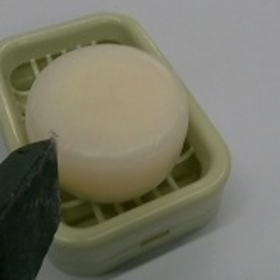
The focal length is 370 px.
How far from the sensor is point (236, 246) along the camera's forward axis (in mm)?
164

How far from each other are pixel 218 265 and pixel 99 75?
0.096m

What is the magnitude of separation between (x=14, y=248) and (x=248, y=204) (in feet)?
0.434

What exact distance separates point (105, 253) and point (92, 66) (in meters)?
0.075

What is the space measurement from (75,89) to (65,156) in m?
0.029

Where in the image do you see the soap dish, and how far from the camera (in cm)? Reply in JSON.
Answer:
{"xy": [206, 185], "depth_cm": 14.5}

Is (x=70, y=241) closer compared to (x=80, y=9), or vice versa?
(x=70, y=241)

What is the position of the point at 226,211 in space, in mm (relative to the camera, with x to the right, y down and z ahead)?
(41, 34, 174)

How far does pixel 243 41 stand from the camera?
242 mm

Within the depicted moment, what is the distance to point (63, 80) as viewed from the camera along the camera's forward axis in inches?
5.94

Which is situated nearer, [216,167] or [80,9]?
[216,167]

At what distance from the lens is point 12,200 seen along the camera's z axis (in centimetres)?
6.8

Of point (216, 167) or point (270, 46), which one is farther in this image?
point (270, 46)

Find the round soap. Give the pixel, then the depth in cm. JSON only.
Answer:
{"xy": [109, 121], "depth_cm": 14.1}

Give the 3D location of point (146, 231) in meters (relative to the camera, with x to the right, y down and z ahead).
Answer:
(0.003, 0.036, 0.143)

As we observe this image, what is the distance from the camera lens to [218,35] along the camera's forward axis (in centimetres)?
24.5

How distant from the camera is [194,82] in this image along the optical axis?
220 millimetres

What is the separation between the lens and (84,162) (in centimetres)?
13.7

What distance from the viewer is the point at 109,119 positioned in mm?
141
